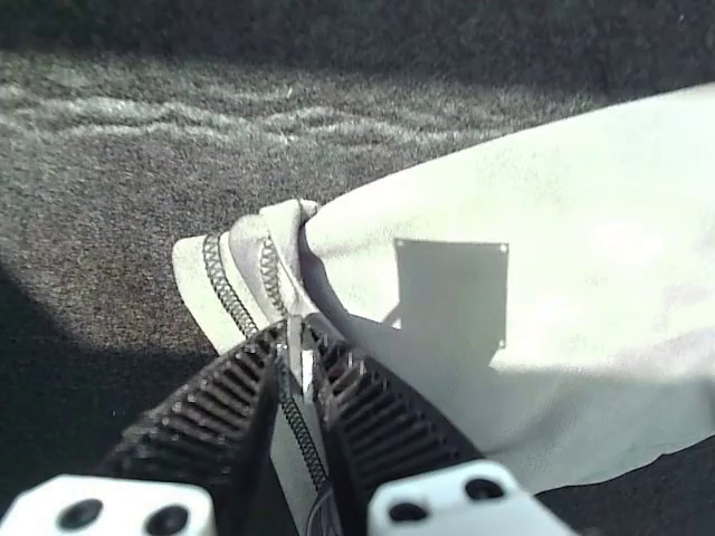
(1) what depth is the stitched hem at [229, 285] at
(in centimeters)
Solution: 16 centimeters
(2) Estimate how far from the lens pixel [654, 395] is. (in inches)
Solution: 7 inches
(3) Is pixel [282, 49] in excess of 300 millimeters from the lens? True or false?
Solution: false
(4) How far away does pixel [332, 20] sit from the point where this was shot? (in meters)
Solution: 0.14 meters
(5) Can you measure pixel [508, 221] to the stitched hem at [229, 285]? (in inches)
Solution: 4 inches
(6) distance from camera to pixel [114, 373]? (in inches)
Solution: 7 inches
